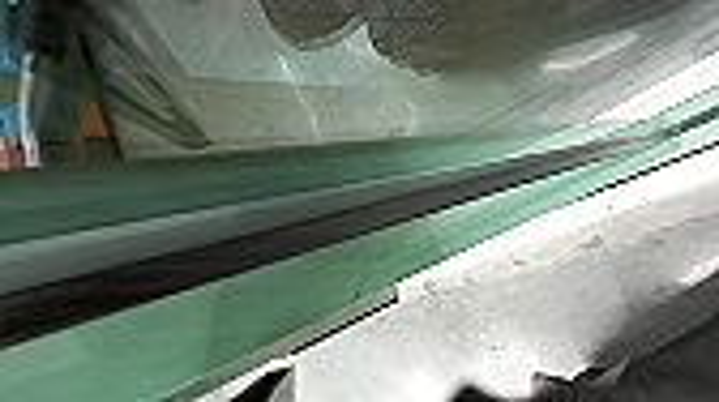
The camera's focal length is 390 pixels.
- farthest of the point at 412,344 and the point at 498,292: The point at 412,344.
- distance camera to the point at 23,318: 9.4 cm.
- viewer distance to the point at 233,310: 14.6 cm.
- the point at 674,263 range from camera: 84.1 cm.
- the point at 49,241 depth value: 10.5 cm.
